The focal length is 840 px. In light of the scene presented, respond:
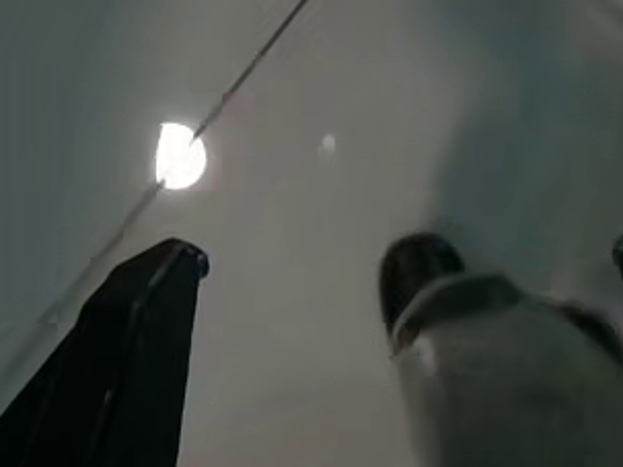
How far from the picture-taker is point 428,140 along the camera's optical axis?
59.5cm

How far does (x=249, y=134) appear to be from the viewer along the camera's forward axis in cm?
58.8

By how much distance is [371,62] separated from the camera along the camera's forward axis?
22.93 inches

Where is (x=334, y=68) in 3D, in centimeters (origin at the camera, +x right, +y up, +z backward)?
(1.6, 11.8, -58.2)

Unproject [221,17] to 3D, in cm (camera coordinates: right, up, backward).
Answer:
(-6.2, 15.0, -56.4)

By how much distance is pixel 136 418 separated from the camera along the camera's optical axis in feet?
0.278

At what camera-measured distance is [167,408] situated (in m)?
0.096

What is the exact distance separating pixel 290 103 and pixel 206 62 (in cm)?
6.6

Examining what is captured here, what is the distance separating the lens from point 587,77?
1.923 ft

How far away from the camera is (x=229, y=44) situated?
1.869 ft

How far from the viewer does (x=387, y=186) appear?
0.601 metres

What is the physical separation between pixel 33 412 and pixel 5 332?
57.1 centimetres

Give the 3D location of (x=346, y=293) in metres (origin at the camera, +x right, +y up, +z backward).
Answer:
(0.026, -0.043, -0.617)

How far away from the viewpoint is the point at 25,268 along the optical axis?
600 millimetres

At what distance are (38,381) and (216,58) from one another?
0.509 meters

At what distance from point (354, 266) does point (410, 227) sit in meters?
0.050

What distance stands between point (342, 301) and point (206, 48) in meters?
0.208
